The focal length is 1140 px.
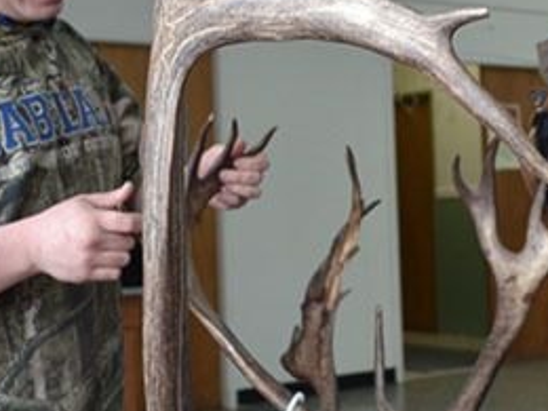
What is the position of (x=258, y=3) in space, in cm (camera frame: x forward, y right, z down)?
(120, -2, -21)

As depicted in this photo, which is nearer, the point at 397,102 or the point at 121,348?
the point at 121,348

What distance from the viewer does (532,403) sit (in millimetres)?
6407

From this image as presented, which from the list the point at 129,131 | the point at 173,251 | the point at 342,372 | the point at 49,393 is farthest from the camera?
the point at 342,372

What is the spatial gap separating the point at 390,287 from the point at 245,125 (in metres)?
1.51

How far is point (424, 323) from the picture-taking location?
10252 millimetres

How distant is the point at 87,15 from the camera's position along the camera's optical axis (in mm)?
6518

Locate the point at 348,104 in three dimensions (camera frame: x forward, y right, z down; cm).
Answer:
(746, 49, -66)

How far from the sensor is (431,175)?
1004cm

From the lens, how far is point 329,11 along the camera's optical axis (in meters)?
1.14

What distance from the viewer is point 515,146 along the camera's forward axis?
1017 mm

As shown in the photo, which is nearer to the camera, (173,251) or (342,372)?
(173,251)

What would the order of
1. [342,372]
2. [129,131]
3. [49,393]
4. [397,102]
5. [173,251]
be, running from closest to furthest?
[173,251] → [49,393] → [129,131] → [342,372] → [397,102]

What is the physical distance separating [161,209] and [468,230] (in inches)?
333

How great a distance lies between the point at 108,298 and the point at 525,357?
6874 mm

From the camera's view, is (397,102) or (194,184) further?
(397,102)

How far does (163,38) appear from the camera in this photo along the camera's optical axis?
1262 mm

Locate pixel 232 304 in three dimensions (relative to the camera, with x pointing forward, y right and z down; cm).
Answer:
(701, -23, 59)

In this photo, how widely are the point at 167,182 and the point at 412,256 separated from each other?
9.22m

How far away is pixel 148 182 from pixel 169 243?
0.22ft

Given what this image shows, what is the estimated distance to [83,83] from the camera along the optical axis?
5.85 ft

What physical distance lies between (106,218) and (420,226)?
893 centimetres

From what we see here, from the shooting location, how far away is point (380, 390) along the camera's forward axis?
7.09ft
